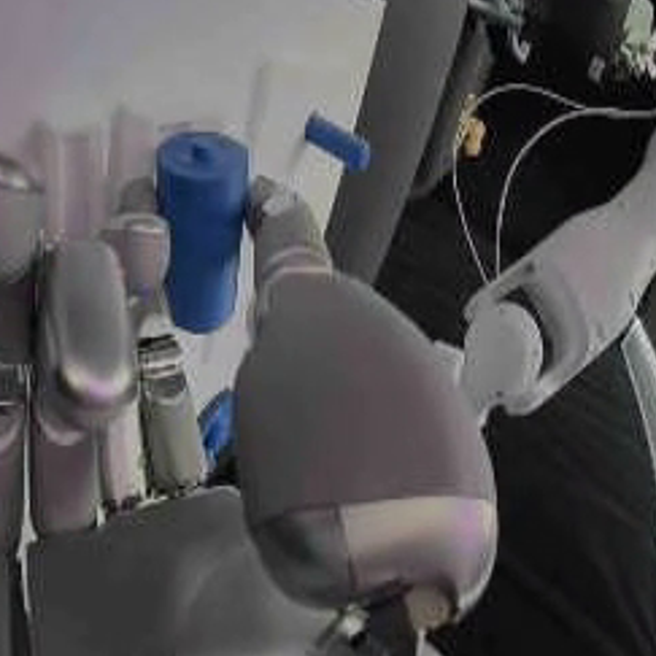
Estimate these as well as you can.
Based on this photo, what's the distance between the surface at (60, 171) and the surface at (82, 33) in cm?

3.9 centimetres

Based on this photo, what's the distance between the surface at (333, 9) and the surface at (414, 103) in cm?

31.4 centimetres

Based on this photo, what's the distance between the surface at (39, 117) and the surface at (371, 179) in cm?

39.5 centimetres

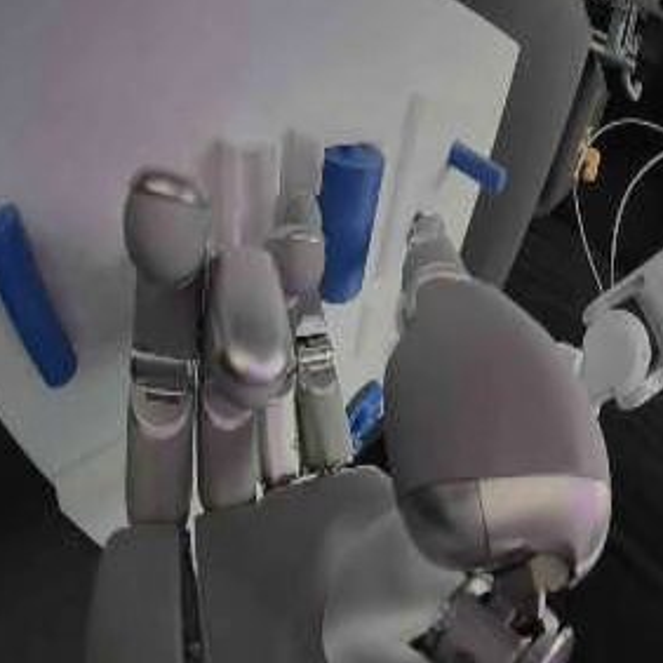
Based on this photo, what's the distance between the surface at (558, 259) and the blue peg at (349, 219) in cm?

234.5 centimetres

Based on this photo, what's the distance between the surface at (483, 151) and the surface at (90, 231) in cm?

29.4 centimetres

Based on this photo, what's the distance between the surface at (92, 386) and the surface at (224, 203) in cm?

8.6 centimetres

